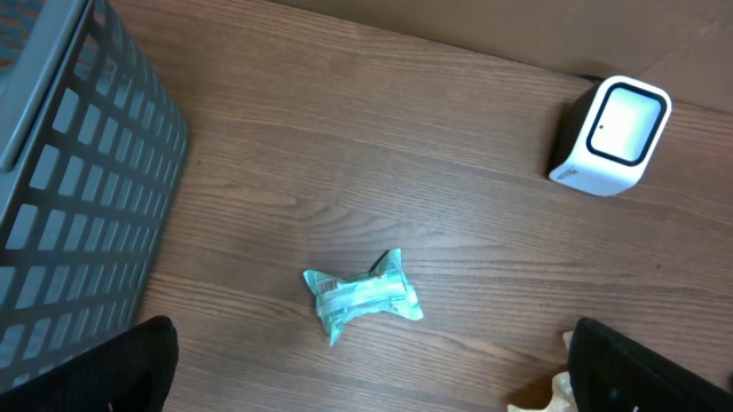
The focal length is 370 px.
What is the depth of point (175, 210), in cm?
44.8
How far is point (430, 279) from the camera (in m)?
0.458
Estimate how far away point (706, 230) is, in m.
0.495
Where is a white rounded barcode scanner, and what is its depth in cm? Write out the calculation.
Location: (614, 121)
Endpoints: (586, 192), (632, 79)
Span in the image = sqrt((632 - 586)**2 + (192 - 79)**2) = 122 px
True span ~ 14.0 cm
Depth = focal length * true span / span in the image = 370 * 14.0 / 122 = 42.5 cm
